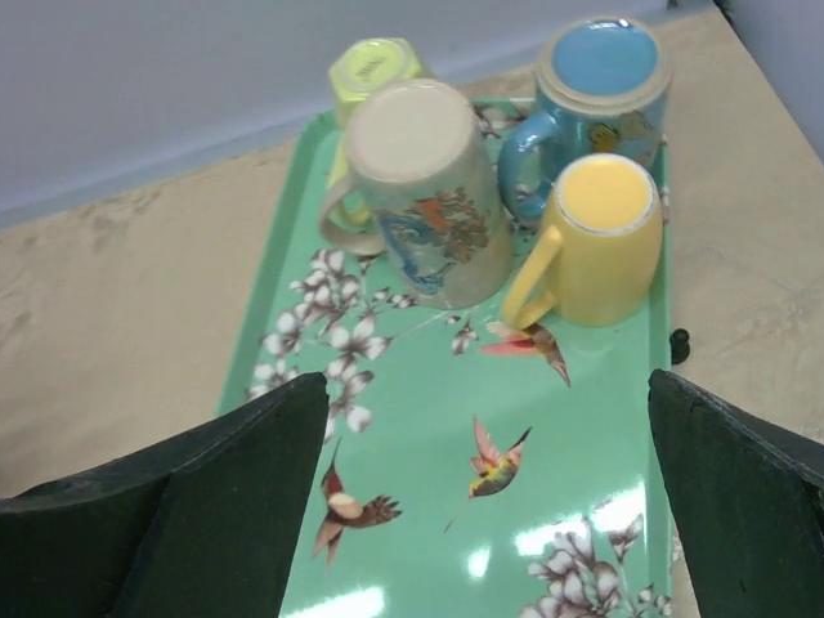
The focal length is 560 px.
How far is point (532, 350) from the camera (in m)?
0.392
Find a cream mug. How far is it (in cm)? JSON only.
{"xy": [420, 174], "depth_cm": 29.1}
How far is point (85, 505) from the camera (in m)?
0.064
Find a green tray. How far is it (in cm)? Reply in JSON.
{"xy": [556, 543], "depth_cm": 34.1}
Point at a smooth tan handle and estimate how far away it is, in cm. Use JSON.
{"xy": [363, 243], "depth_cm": 42.6}
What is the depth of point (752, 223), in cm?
41.3
